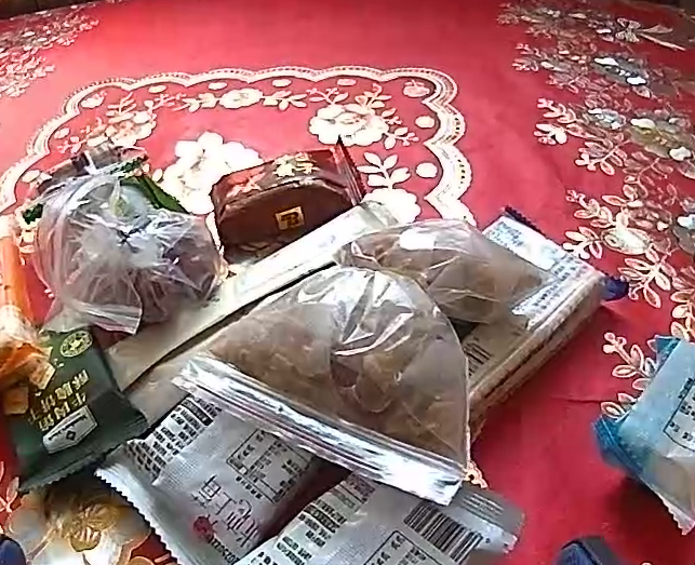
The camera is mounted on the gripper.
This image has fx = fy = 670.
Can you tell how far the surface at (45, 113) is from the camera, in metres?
0.446 m from the camera.
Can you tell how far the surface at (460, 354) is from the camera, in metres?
0.203 m from the camera.
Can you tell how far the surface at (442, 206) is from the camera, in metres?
0.337 m from the camera.
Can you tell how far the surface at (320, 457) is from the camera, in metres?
0.209 m from the camera.
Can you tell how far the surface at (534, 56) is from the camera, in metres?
0.479 m from the camera.
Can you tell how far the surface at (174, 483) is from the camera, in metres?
0.202 m from the camera.
